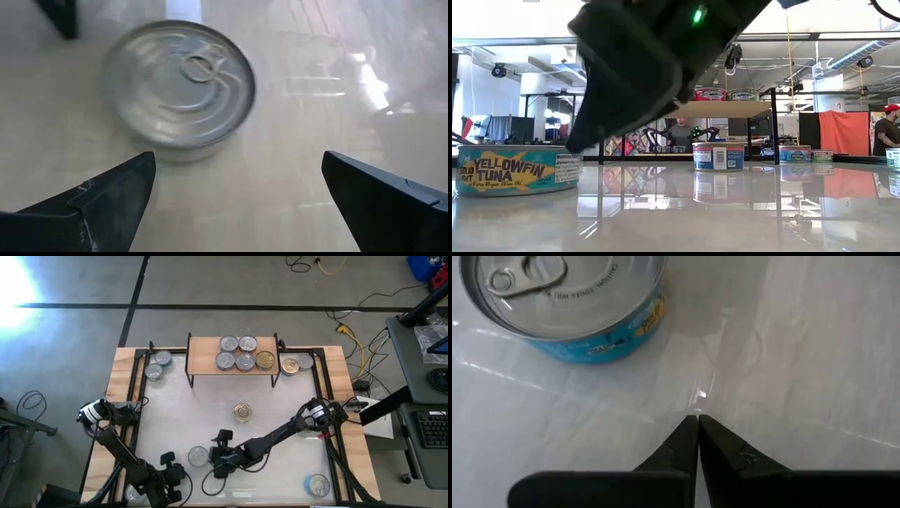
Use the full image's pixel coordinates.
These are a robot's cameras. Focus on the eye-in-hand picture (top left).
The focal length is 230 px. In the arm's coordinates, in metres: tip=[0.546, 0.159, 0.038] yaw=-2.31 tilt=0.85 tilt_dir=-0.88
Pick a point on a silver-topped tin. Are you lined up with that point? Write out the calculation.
Silver-topped tin: pixel (178, 88)
Going straight down, the gripper lands at: (229, 183)
Gap right in the image: about -0.035 m
Gap up in the image: about 0.048 m
Image right, in the arm's axes = (cos(yaw), sin(yaw)) = (cos(-2.31), sin(-2.31)) = (-0.674, -0.739)
Image up, in the arm's axes = (-sin(yaw), cos(yaw)) = (0.739, -0.674)
Move = gap right * image right + gap up * image up = -0.035 * (-0.674, -0.739) + 0.048 * (0.739, -0.674) = (0.059, -0.006) m
Goal = tip + move = (0.546, 0.159) + (0.059, -0.006) = (0.605, 0.153) m
Distance to move = sqrt(0.059^2 + (-0.006)^2) = 0.059 m
Lined up (within 0.02 m)? 0.059 >= 0.02, so no
